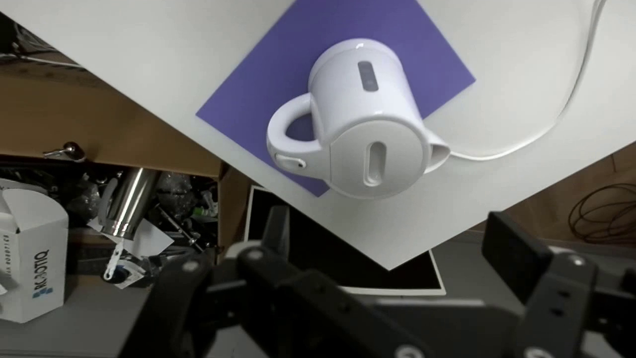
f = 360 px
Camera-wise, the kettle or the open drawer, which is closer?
The kettle.

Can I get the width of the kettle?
Around 17.0 cm.

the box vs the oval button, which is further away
The box.

